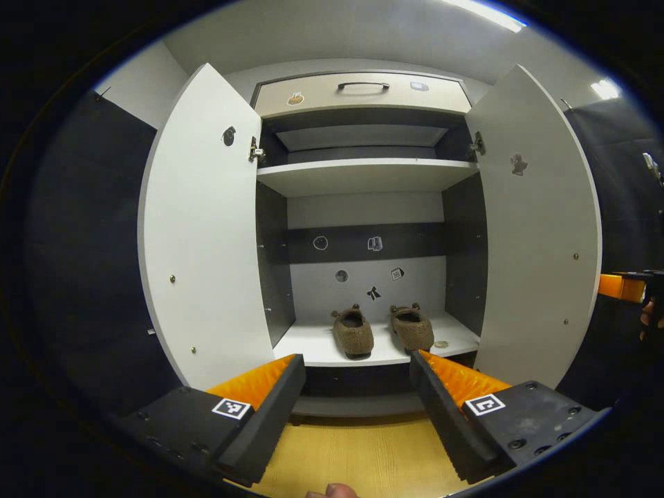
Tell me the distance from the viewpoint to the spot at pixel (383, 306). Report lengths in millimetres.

Depth: 667 millimetres.

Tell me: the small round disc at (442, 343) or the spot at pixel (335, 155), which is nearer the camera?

The small round disc at (442, 343) is closer.

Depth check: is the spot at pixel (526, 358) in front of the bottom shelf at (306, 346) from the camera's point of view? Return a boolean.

True

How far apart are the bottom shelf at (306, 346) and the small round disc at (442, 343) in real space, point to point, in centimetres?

approx 32.2 centimetres

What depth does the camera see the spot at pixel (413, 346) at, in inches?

I'd say 15.0 inches.

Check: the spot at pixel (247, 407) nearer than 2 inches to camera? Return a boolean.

False

